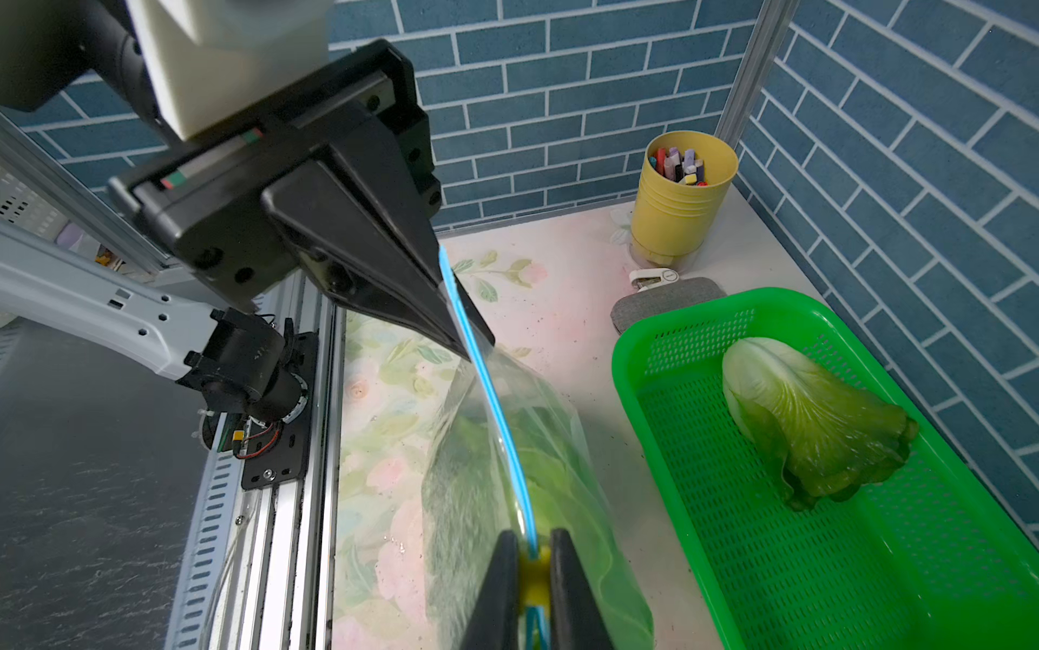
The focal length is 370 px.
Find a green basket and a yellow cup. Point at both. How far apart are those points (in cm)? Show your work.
Green basket: pixel (907, 567), depth ≈ 36.0 cm
Yellow cup: pixel (676, 208), depth ≈ 46.9 cm
Difference in the image plane ≈ 41.0 cm
Depth difference = 46.9 - 36.0 = 10.9 cm
Straight-line distance = √(difference in the image plane² + depth difference²) = √(41.0² + 10.9²) = 42.4 cm
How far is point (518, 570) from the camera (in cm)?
8.1
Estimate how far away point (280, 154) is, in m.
0.106
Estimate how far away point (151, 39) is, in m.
0.082
